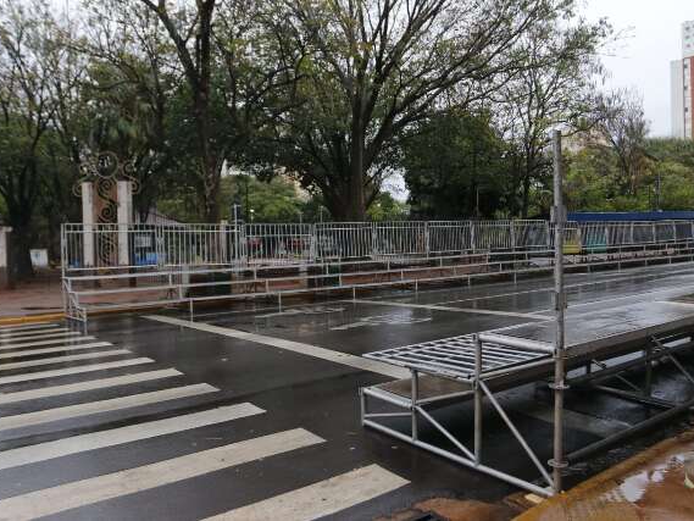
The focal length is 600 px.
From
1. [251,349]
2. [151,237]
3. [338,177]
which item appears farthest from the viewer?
[338,177]

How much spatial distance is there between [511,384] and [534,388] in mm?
1932

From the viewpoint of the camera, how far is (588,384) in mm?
6496

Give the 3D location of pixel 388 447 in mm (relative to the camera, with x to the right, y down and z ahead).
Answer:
(363, 1630, 5255)

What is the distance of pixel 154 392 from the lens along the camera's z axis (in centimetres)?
734

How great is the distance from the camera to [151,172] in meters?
29.9

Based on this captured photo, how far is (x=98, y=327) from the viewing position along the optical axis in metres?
13.4

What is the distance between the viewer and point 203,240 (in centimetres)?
1663

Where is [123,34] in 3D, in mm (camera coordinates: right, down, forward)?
(-7978, -8069, 21590)

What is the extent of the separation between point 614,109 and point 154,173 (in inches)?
1210

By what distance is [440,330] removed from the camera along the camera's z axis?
11437mm

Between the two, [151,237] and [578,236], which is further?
[578,236]

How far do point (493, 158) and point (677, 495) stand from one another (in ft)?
90.5

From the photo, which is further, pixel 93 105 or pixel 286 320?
pixel 93 105

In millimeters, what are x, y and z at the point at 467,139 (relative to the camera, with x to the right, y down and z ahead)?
(5547, -5545, 27575)

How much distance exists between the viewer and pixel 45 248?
5661 cm

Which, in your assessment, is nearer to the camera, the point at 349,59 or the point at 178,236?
the point at 178,236

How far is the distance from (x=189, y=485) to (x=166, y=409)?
2.18 metres

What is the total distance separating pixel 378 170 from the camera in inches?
1338

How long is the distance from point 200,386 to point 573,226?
21.9 m

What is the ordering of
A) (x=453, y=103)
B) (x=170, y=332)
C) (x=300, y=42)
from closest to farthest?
(x=170, y=332), (x=300, y=42), (x=453, y=103)

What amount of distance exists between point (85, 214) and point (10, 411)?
38.6 ft

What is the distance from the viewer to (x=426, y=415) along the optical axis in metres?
4.88
